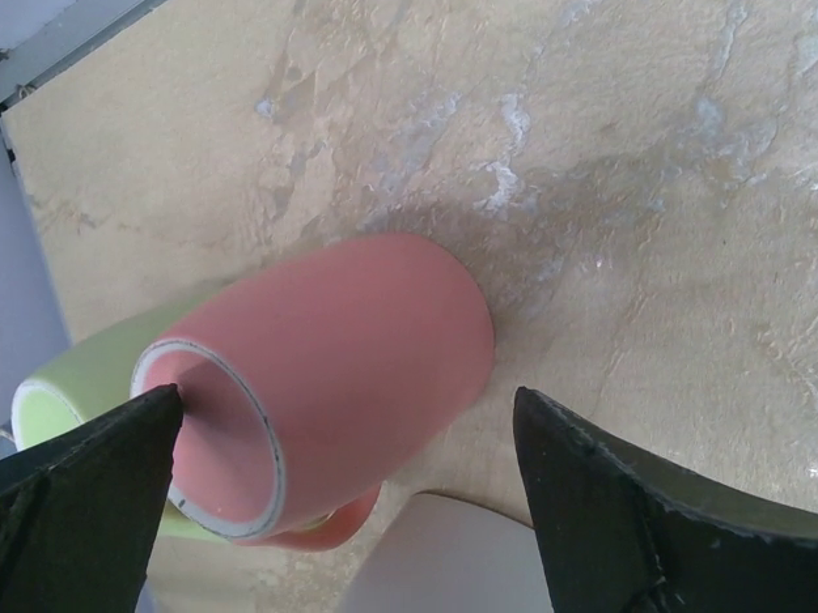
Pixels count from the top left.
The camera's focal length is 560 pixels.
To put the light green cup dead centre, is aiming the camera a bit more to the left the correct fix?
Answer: Yes.
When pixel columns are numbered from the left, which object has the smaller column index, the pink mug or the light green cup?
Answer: The light green cup.
